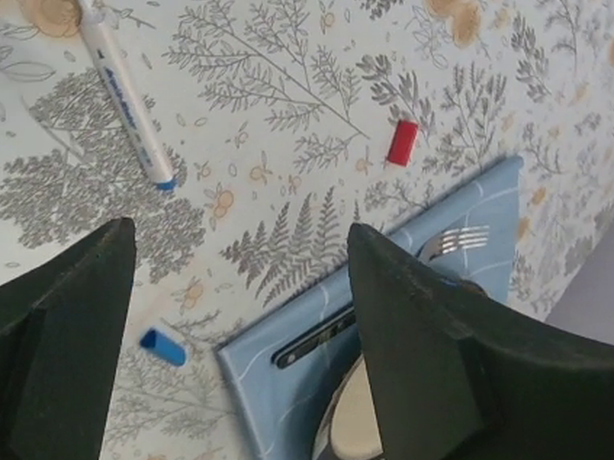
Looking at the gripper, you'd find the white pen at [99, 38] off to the left in this shot.
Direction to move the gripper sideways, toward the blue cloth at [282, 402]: right.
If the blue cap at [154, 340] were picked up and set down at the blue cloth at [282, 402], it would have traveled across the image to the right.
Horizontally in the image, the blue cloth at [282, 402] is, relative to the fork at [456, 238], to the left.
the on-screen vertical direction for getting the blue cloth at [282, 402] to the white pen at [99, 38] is up
